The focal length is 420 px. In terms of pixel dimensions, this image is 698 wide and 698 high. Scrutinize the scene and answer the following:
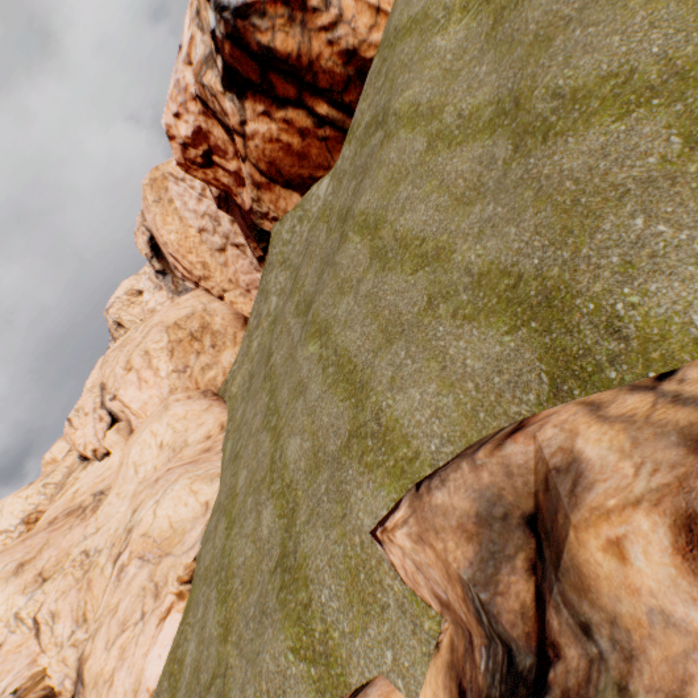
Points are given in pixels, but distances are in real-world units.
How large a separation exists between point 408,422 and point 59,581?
23113 millimetres

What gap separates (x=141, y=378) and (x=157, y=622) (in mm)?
25964

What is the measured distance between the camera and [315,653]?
6715 millimetres

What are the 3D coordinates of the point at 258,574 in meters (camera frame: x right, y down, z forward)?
(-1.95, 4.89, 9.42)

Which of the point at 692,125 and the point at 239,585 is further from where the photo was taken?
the point at 239,585

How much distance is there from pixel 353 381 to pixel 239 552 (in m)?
5.61

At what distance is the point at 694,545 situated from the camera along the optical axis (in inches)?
95.0

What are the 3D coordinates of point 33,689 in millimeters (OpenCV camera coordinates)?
(-13371, 14406, 18765)

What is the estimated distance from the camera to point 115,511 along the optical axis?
78.0ft

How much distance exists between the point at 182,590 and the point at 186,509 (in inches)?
183

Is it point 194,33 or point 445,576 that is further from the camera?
point 194,33

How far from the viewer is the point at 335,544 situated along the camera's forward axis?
7.19 m

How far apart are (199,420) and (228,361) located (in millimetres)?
10542

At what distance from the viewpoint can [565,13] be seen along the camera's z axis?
23.8 feet

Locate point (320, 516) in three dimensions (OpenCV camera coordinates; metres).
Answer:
(-0.52, 3.11, 8.00)

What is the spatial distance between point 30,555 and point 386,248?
3468 cm

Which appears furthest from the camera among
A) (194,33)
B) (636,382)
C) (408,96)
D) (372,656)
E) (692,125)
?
(194,33)

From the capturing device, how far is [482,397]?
20.0ft

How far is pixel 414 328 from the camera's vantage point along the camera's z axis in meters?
7.90

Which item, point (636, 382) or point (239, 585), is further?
point (239, 585)

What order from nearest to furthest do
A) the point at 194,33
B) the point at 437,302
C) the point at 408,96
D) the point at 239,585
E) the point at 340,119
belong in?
the point at 437,302
the point at 239,585
the point at 408,96
the point at 340,119
the point at 194,33

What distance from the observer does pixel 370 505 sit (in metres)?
6.91

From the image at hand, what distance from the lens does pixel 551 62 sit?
712 centimetres
